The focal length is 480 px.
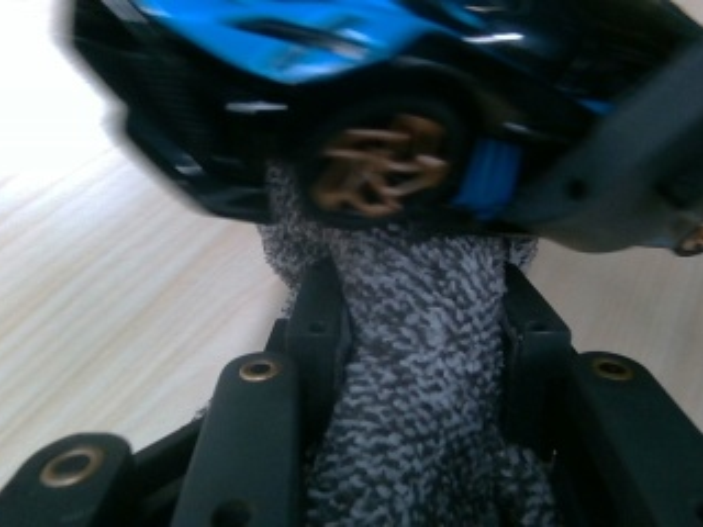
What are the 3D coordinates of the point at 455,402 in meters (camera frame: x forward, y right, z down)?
(0.066, 0.015, 0.019)

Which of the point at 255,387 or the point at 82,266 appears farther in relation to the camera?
the point at 82,266

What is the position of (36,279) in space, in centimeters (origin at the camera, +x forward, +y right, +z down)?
(16.0, -10.5, 0.5)

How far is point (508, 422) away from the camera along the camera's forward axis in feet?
0.23

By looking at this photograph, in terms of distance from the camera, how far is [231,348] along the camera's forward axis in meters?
0.15

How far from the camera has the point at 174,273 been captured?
0.539ft

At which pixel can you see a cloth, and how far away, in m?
(414, 363), 0.068 m

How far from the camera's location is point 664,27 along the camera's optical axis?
7.0cm

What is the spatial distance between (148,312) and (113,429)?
1.45 inches

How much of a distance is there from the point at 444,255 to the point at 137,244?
0.426ft

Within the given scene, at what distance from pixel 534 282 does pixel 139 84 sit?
142mm

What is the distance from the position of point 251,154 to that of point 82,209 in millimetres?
137

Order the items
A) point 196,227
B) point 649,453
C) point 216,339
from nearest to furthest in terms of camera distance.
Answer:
point 649,453
point 216,339
point 196,227

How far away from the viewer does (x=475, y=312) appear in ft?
0.24

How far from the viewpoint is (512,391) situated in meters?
0.07

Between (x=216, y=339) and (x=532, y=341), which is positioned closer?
(x=532, y=341)

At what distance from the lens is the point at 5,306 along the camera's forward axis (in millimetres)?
155

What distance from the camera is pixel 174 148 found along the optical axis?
3.11 inches
